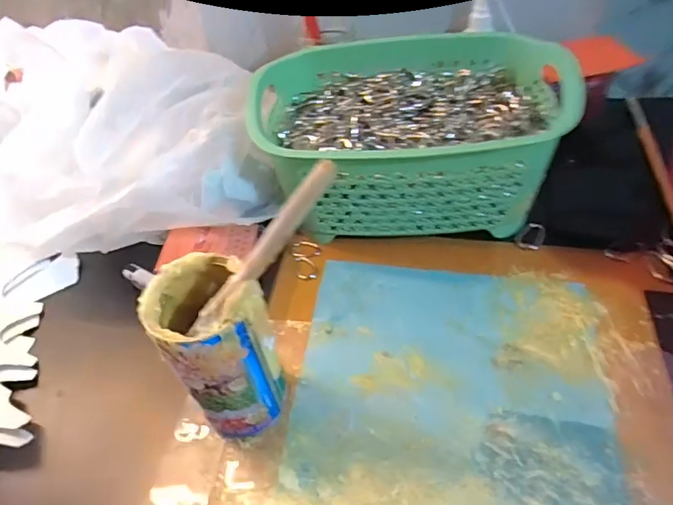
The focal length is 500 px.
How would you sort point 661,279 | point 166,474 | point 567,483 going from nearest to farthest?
1. point 567,483
2. point 166,474
3. point 661,279

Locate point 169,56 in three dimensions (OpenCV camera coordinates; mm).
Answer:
(-176, -207, 528)

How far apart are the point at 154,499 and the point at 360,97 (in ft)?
1.30

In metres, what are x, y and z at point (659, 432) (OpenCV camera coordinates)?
(0.210, 0.118, 0.327)

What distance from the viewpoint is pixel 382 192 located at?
0.42 metres

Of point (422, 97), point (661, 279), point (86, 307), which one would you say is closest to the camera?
point (661, 279)

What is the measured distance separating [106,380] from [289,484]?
181mm

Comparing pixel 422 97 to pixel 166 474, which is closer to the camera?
pixel 166 474

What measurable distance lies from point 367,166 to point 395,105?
13.3cm

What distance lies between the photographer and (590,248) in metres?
0.45

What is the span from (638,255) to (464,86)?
234 mm

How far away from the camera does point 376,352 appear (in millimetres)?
394

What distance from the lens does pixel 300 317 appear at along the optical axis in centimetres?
42.7

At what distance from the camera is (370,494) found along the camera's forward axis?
320 millimetres

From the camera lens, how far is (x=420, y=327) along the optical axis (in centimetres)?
40.0

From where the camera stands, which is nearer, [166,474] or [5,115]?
[166,474]

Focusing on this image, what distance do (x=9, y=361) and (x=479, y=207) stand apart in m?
0.42

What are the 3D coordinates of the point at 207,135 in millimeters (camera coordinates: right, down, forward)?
(-110, -100, 427)

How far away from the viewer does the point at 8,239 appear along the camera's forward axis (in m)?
0.41

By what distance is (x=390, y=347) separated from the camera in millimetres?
394

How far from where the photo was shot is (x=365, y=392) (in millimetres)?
370

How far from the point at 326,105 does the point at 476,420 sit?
12.88 inches

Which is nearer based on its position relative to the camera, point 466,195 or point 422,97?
point 466,195
